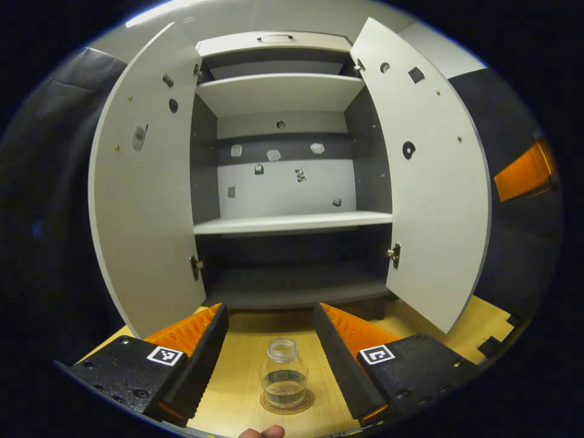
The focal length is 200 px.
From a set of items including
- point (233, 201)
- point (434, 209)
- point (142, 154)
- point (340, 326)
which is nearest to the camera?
point (340, 326)

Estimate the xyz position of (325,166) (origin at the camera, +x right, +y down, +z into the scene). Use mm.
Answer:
(120, -210, 659)

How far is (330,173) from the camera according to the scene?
2.177 feet

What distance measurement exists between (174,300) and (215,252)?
0.899 ft

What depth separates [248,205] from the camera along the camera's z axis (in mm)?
654

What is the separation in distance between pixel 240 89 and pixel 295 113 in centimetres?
25.1

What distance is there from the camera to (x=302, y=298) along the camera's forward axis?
41.8cm

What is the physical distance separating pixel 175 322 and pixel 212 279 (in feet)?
0.779

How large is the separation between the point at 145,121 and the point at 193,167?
223 mm

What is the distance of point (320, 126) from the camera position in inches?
25.42

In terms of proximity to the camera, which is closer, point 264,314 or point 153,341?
point 153,341

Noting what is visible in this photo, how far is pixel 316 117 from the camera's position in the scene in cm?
64.1

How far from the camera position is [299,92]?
49.2 centimetres

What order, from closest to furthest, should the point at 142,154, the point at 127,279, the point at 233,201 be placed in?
1. the point at 127,279
2. the point at 142,154
3. the point at 233,201

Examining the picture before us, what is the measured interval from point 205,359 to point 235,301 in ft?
1.180

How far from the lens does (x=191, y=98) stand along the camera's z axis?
34.2 cm

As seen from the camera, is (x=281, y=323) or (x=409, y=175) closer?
(x=409, y=175)

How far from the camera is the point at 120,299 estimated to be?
0.141 m

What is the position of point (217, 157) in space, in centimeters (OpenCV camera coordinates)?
(-25.9, -25.2, 62.2)

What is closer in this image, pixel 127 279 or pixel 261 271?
pixel 127 279

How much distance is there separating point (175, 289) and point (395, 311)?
23.47 inches

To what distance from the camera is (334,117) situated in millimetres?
647

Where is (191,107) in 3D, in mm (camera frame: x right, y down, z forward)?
(-234, -314, 356)
